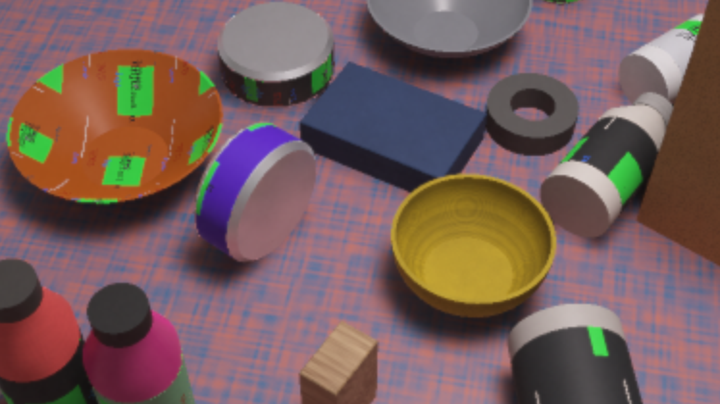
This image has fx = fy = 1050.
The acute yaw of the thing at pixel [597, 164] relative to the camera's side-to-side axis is 52°.
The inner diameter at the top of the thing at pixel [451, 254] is 9.5 centimetres.
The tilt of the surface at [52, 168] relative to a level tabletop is 41°.
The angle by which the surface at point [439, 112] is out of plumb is 90°.
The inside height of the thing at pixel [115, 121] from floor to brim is 3.6 centimetres.
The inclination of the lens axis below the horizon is 50°.
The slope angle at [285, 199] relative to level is 90°.
